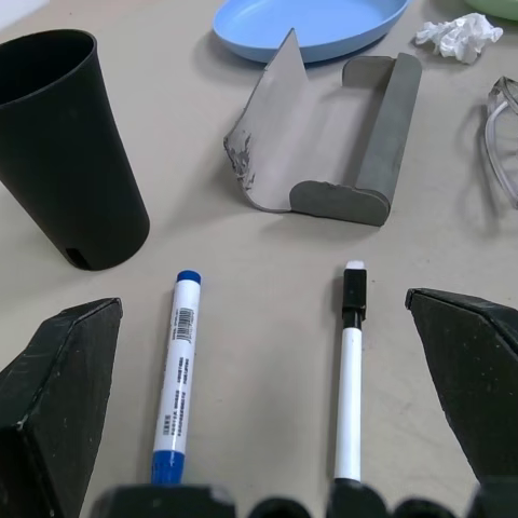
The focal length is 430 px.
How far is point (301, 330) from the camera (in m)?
0.201
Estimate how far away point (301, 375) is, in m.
0.188
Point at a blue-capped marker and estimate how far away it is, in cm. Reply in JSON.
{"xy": [175, 399], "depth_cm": 17.5}
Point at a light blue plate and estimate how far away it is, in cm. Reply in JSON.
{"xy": [259, 35], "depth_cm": 40.9}
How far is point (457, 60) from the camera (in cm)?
32.3
